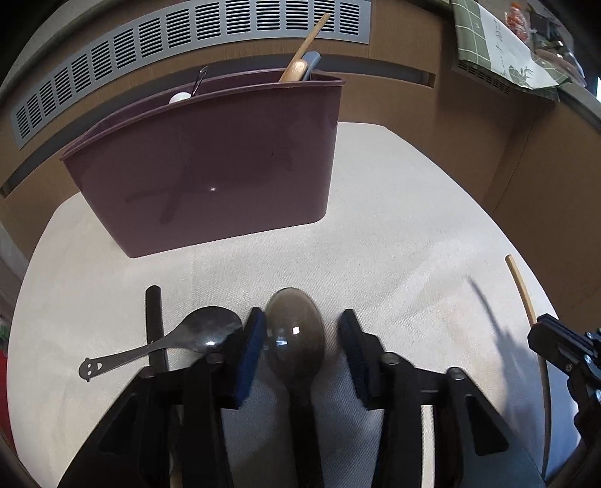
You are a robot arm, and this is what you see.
1. Next, the distance between the black stick at column 155, row 323 and the spot at column 426, row 259. Answer in centimeters.
19.6 centimeters.
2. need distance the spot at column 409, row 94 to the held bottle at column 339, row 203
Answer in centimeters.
I can't spot any held bottle.
3. distance from camera to the metal spoon at column 202, row 334 (centimeters)?
11.4 centimeters.
4. At what distance from the camera does the translucent brown spoon appear (centimeters)?
10.4 centimeters.
5. Give me the range from the camera to the spot at column 250, row 205. Answer in centimeters.
15.1 centimeters.
6. Range to the spot at column 224, row 74 (centimeters)?
22.5 centimeters.
